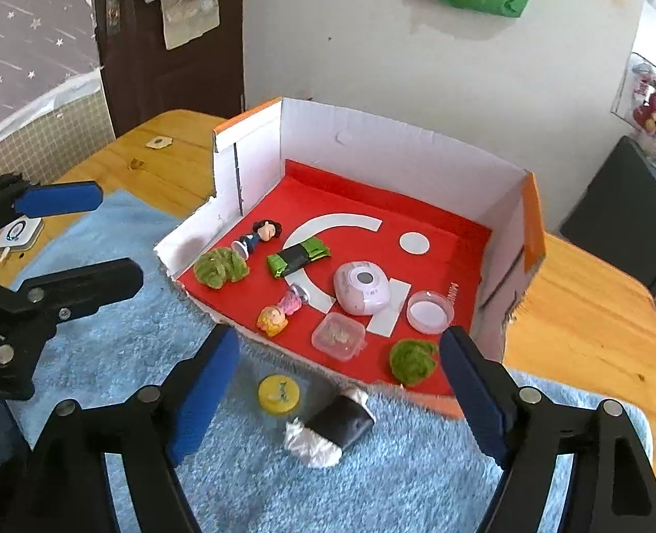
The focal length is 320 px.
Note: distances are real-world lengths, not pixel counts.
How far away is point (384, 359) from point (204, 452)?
0.143m

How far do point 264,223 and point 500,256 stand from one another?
21.5 cm

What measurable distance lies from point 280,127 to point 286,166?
0.157 feet

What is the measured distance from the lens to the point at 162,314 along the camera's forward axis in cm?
24.1

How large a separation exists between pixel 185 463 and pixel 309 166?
305 millimetres

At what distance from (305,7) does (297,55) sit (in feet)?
0.743

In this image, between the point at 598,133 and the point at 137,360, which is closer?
the point at 137,360

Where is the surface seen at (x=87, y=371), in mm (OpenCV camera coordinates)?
(-201, 91, 199)

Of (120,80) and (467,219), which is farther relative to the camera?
(120,80)

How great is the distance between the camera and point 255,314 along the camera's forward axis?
23.8 centimetres

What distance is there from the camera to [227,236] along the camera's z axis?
0.294 meters

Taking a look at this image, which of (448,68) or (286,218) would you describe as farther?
(448,68)

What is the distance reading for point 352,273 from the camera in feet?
0.805

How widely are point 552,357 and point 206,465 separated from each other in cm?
29.0

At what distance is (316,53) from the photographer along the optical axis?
3.607ft

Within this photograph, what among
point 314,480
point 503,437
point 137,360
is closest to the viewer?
point 503,437

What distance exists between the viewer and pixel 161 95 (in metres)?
0.936

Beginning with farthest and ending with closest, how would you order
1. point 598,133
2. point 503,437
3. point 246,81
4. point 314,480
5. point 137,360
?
point 246,81 > point 598,133 > point 137,360 > point 314,480 > point 503,437

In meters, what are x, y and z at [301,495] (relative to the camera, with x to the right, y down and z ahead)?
(-0.018, 0.144, 0.161)

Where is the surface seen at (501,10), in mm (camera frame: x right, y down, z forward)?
(532, -781, 625)

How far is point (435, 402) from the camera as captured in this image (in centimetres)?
19.3

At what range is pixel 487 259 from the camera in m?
0.285

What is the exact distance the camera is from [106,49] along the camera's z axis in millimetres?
636
